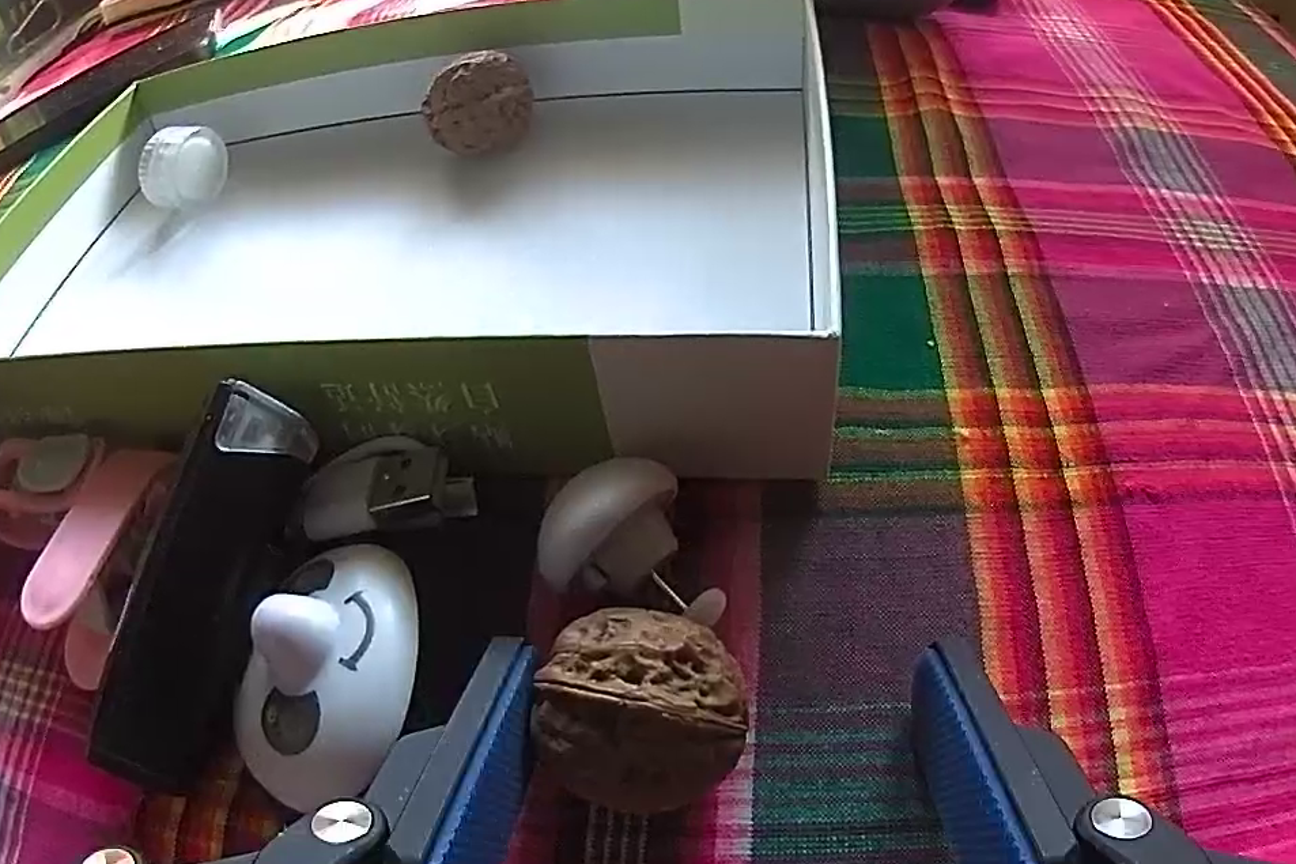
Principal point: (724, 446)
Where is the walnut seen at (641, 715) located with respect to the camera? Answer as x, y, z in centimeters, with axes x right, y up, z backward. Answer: (-1.0, -3.4, -10.3)
